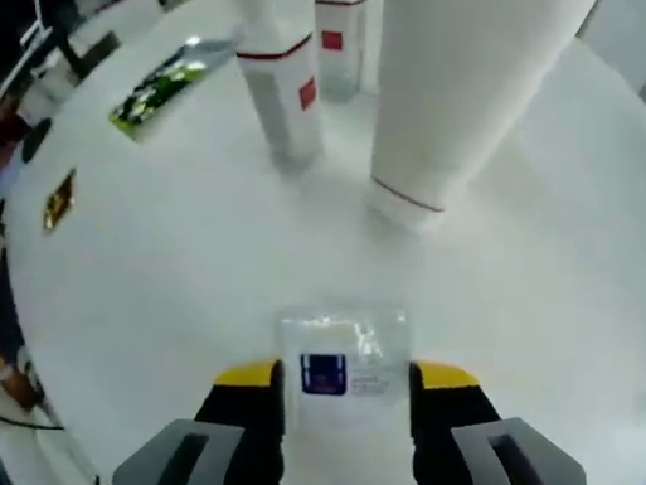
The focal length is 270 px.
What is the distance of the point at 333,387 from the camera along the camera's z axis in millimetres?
117

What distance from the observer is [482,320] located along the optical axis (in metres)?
0.12

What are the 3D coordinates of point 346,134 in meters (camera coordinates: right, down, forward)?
(0.015, -0.073, 0.170)

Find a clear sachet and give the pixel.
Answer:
(343, 357)

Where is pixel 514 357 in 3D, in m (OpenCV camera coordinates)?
(0.107, 0.065, 0.112)

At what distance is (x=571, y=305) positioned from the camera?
0.384ft

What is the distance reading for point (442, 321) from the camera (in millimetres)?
124

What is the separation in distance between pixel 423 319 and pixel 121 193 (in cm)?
23.6

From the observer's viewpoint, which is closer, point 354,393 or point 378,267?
point 354,393

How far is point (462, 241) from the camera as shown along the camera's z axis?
13.9cm

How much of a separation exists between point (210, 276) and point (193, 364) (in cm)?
5.1

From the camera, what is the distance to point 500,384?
0.11 meters

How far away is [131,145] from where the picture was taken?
190mm

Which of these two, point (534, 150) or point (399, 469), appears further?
point (534, 150)

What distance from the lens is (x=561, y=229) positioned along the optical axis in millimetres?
136

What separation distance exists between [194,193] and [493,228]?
0.631 ft

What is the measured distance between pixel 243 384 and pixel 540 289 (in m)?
0.17

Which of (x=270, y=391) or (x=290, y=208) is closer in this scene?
(x=270, y=391)

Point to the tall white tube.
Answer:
[464, 72]
